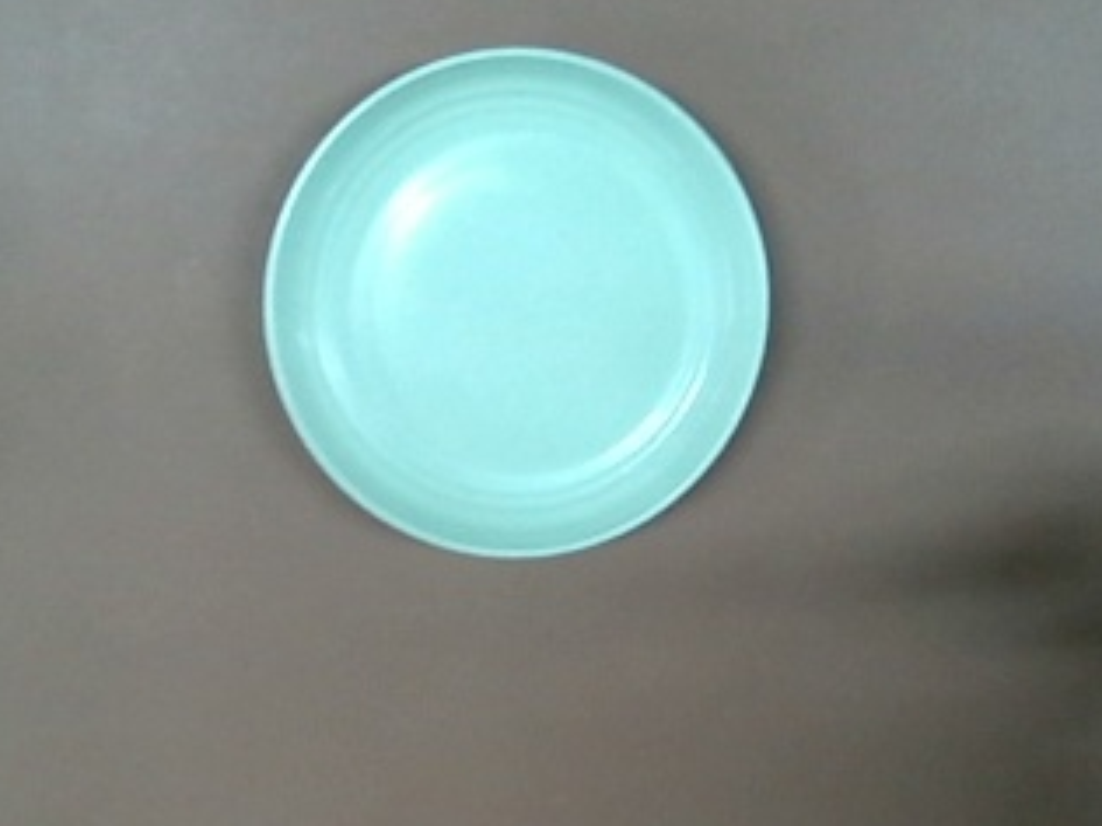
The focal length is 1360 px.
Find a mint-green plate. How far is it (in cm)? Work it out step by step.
Position in the image: (516, 295)
Endpoints: (517, 50), (517, 554)
Size in pixels = 554 - 50 = 504 px
True size ≈ 19.7 cm
Distance from the camera = focal length * true size / size in pixels = 1360 * 19.7 / 504 = 53.2 cm
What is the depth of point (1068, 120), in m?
0.534
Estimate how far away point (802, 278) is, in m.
0.553
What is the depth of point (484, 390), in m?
0.564
